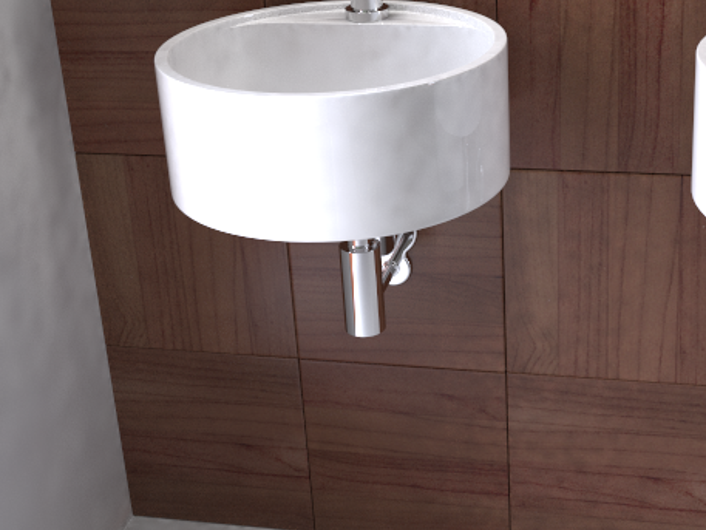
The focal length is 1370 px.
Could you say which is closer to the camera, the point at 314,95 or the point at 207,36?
the point at 314,95

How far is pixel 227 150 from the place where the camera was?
149 cm

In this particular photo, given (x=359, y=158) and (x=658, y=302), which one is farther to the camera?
(x=658, y=302)

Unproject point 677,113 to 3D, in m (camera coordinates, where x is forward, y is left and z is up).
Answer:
(1.76, -0.42, 0.20)

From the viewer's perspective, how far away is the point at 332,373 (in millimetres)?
2065

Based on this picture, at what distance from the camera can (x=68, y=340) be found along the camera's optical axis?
2.04 m

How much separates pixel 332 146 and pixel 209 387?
776 millimetres

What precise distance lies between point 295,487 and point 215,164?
0.81m

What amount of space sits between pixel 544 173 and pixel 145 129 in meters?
0.57

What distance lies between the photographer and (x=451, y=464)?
2.08 m

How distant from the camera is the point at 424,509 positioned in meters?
2.13

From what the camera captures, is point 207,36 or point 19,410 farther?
point 19,410

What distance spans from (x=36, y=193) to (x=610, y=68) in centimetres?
80

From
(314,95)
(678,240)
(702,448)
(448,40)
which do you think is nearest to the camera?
(314,95)

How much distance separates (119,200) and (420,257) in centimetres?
46

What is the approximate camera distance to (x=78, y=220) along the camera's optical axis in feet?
6.71

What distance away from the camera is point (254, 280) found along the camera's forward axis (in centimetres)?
203

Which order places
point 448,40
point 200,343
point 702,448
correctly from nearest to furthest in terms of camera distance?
point 448,40
point 702,448
point 200,343

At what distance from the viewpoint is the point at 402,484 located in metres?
2.12

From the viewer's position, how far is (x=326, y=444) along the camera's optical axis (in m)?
2.12

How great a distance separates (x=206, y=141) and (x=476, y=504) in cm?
85

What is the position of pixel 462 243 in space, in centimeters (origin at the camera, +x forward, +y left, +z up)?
(191, -15, 3)

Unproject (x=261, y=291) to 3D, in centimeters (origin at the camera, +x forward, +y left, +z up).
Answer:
(204, 13, -4)
